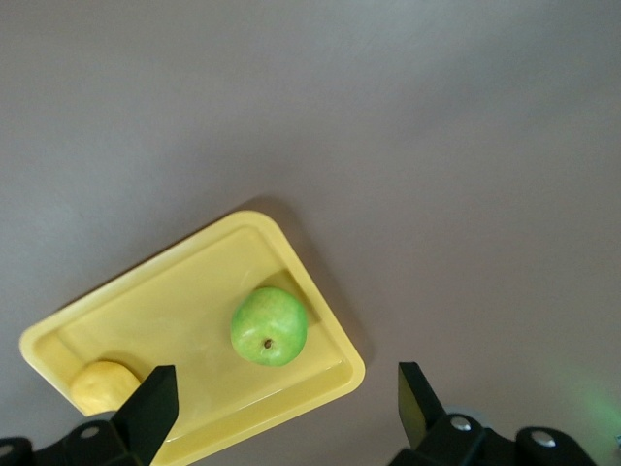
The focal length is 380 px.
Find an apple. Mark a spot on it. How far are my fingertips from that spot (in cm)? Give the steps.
Where the fingertips would meet: pixel (288, 371), depth: about 16.4 cm
Apple: pixel (270, 325), depth: about 37.0 cm
Ahead = object depth - fingertip depth = 37.0 - 16.4 = 20.6 cm
Right of the fingertips: about -3.1 cm
Down from the fingertips: about 3.0 cm
Distance = sqrt(ahead^2 + right^2 + down^2) = sqrt(20.6^2 + (-3.1)^2 + 3.0^2) = 21.0 cm
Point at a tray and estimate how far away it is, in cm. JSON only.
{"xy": [175, 301], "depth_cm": 43.2}
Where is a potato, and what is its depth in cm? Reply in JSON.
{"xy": [103, 385], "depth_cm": 42.2}
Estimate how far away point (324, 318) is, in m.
0.419
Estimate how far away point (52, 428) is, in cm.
50.4
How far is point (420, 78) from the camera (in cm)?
35.7
